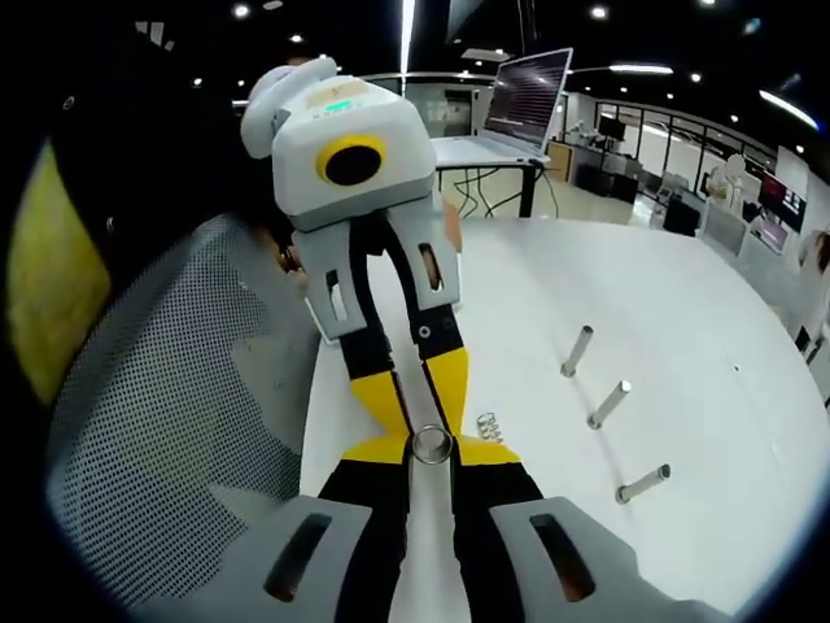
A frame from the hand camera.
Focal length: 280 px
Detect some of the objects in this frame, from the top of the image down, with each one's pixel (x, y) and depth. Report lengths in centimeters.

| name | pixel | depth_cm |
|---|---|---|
| silver laptop | [519, 122] | 45.0 |
| black computer monitor | [610, 127] | 281.7 |
| small white table | [451, 153] | 44.8 |
| silver metal rod | [568, 369] | 23.8 |
| silver metal rod | [595, 421] | 19.4 |
| metal spring | [488, 426] | 21.0 |

